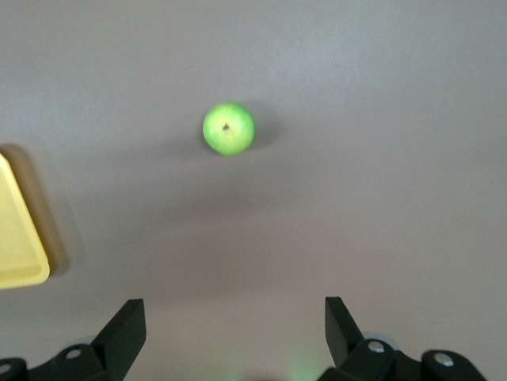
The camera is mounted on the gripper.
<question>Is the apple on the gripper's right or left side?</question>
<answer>left</answer>
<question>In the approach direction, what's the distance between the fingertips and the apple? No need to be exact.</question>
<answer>0.29m</answer>
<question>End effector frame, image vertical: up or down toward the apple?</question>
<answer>up</answer>
